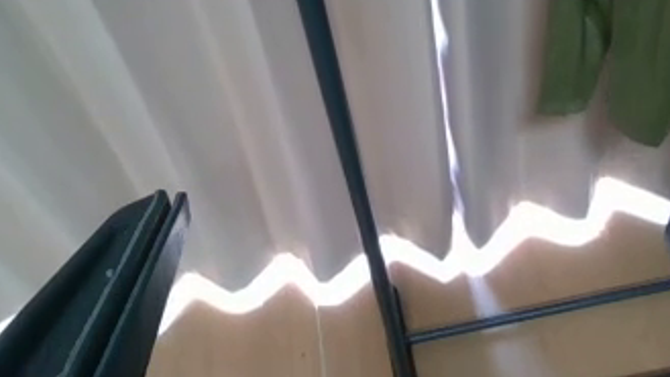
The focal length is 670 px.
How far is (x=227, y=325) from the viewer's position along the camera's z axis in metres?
1.184

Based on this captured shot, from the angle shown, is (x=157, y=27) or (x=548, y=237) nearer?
(x=157, y=27)

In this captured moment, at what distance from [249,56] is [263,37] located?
3.7 centimetres

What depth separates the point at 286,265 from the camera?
1.213 m

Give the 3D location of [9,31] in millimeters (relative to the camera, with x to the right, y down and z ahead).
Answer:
(-391, -188, 838)

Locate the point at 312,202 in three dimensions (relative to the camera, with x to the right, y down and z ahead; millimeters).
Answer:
(-32, 22, 1041)

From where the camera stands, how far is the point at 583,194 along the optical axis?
1113 mm

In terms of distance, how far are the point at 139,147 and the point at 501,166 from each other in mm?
551

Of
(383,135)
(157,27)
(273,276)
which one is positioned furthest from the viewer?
(273,276)

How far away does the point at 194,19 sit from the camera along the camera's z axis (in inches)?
32.82

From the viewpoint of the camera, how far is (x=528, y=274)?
1.124m

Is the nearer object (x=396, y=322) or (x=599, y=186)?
(x=396, y=322)

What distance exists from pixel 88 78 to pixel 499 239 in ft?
2.326

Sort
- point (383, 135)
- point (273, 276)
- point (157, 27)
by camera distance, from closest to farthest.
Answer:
1. point (157, 27)
2. point (383, 135)
3. point (273, 276)

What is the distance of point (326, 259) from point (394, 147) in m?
0.257

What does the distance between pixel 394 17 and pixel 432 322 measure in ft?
1.724

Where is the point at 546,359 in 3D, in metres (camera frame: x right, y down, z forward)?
(0.340, 0.272, 1.019)

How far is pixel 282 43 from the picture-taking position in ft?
2.749

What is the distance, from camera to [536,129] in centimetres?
100.1

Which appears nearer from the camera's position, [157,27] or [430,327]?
[157,27]

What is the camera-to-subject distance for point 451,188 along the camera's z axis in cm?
105.8

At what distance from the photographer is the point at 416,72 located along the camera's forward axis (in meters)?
0.888

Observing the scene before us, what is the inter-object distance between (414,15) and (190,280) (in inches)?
25.12
